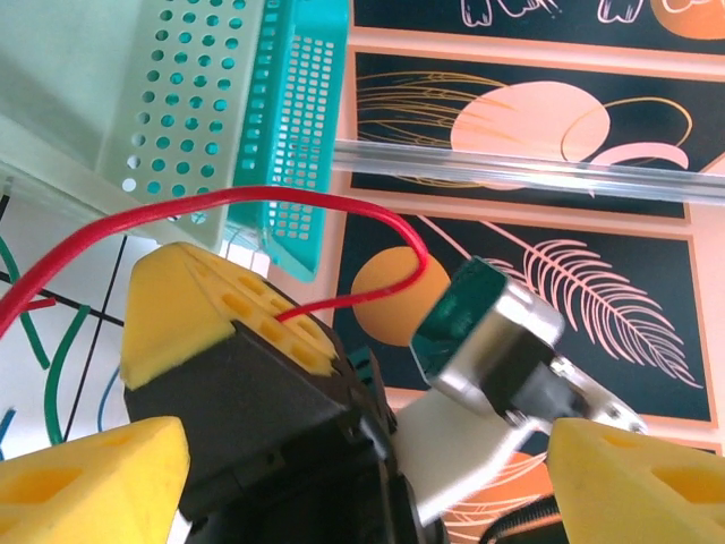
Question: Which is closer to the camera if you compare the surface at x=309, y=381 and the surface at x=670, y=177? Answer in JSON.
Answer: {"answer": "surface at x=309, y=381"}

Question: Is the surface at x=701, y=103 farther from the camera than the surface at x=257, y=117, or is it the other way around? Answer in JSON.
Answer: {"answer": "surface at x=701, y=103"}

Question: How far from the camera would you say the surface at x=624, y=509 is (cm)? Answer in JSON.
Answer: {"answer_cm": 6.8}

